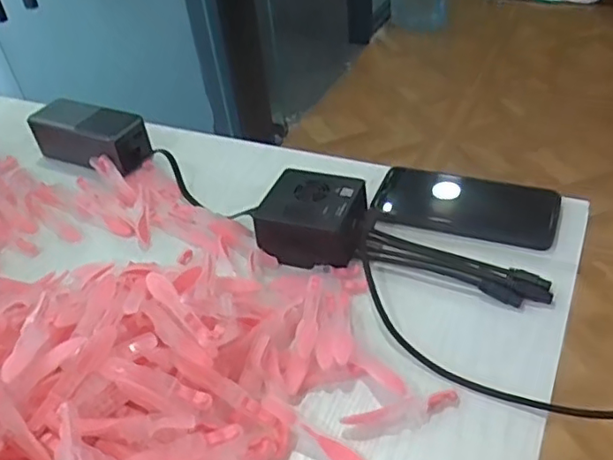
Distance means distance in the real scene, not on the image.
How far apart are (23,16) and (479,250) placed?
6.305 feet

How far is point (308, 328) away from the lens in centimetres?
42.5

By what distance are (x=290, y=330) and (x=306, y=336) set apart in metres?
0.02

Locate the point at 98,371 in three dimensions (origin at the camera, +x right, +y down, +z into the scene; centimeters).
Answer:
(-13.1, 8.9, 37.4)

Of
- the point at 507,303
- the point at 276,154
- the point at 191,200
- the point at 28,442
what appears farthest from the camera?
the point at 276,154

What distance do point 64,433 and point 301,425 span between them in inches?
5.37

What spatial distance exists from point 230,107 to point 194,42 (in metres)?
0.20

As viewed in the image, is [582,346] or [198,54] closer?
[582,346]

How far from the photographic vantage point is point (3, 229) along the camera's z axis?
58.6 cm

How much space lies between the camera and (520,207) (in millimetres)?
527

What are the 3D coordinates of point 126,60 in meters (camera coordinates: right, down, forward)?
(-0.567, -0.535, 1.893)

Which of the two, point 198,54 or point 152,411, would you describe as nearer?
point 152,411

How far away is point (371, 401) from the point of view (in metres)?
0.39

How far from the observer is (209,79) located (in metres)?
1.69

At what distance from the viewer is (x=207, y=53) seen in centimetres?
163.3

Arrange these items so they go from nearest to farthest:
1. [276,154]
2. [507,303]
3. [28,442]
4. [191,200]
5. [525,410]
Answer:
[28,442], [525,410], [507,303], [191,200], [276,154]

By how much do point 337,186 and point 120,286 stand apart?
194mm

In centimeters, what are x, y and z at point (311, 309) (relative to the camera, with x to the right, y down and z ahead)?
(0.4, 5.9, 43.9)

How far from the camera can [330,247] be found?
0.48 metres

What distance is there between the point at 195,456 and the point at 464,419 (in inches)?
6.72

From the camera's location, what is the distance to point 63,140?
0.65 m

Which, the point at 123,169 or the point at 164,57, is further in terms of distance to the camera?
the point at 164,57

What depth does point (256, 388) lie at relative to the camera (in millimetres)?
402
